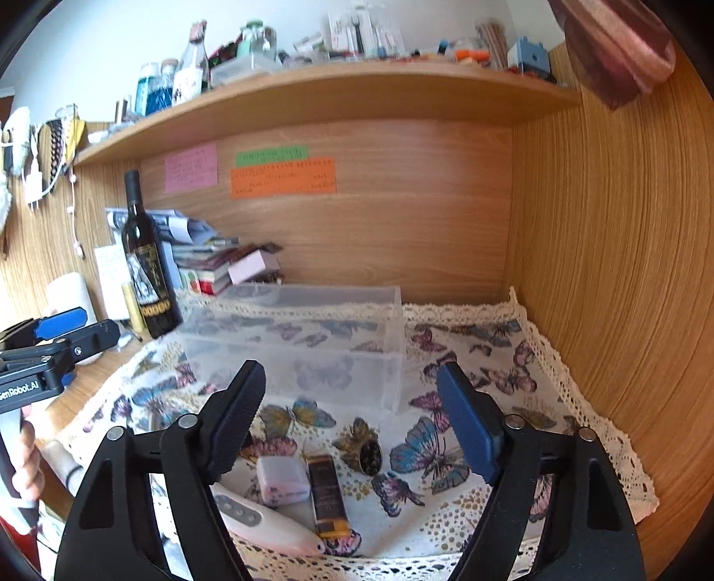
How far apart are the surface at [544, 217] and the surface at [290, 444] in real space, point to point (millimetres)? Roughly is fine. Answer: 418 millimeters
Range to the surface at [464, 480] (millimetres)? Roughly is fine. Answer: 165 millimeters
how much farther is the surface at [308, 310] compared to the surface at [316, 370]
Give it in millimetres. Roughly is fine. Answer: 189 millimeters
